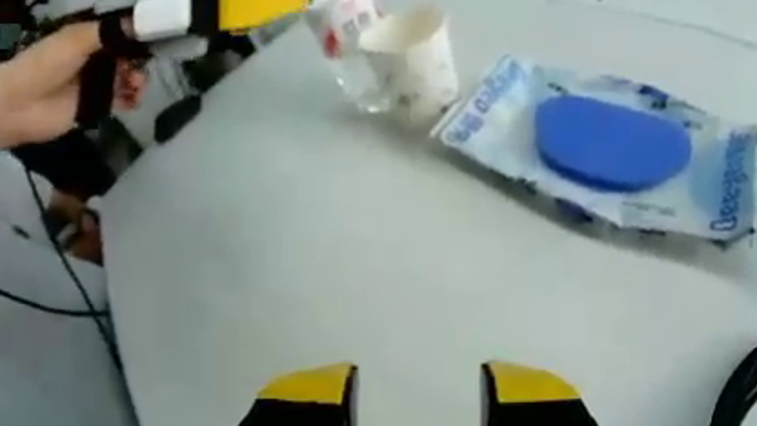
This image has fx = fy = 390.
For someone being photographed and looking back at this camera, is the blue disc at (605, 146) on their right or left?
left
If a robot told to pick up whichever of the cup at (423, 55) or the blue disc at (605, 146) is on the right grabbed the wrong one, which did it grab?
the cup
